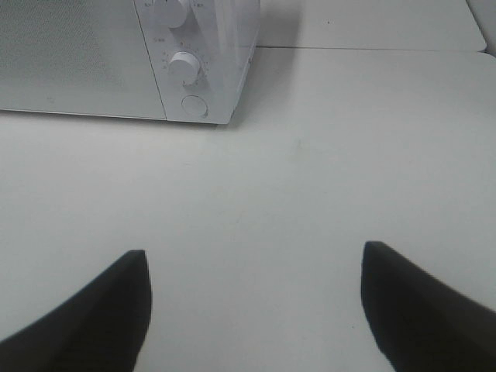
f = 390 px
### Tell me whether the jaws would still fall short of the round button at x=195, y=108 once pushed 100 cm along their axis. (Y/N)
N

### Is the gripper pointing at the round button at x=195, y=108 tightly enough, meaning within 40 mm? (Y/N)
N

